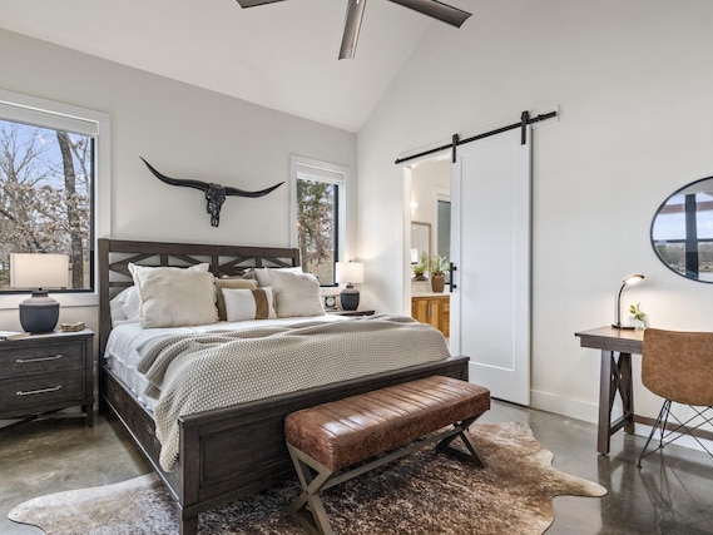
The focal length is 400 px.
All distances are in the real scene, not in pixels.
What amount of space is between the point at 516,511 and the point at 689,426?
1735mm

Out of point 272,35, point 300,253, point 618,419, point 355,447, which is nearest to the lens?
point 355,447

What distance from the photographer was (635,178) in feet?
10.3

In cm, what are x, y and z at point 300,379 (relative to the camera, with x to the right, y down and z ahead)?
(-30, 60, 215)

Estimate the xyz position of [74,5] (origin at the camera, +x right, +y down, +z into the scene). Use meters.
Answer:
(-2.26, -2.09, 3.14)

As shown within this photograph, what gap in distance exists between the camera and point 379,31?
4397mm

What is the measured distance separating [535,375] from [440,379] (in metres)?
1.52

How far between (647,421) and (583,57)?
2891 millimetres

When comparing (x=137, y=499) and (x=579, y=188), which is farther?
(x=579, y=188)

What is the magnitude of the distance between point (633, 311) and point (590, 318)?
34 cm

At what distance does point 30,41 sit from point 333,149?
3.20 metres

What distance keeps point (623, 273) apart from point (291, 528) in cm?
294

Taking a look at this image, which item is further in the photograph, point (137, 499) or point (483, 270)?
point (483, 270)

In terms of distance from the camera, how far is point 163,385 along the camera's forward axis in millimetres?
1998

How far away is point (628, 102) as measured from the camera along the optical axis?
317 centimetres

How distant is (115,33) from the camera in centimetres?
341

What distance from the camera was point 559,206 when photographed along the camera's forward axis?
11.6 feet

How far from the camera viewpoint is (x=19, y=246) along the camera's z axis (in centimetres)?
320

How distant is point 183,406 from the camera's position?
1787 millimetres

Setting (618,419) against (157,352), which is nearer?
(157,352)

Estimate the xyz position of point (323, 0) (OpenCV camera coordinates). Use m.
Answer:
(-0.32, -2.55, 3.86)

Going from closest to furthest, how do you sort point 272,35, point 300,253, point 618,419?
point 618,419 → point 272,35 → point 300,253

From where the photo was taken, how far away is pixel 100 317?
338cm
